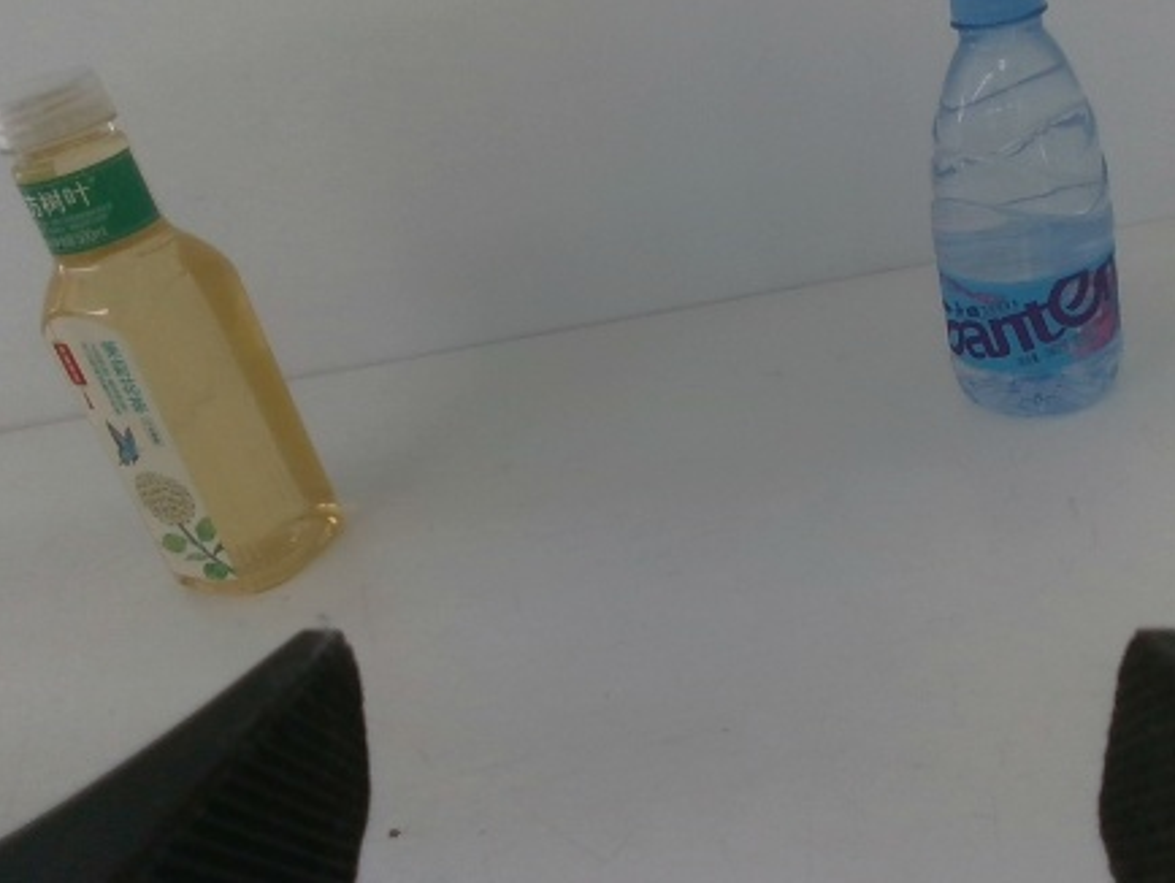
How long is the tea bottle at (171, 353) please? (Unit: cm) 20.1cm
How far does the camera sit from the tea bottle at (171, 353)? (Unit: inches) 17.5in
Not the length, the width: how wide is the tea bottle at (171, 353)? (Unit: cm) 7.0cm
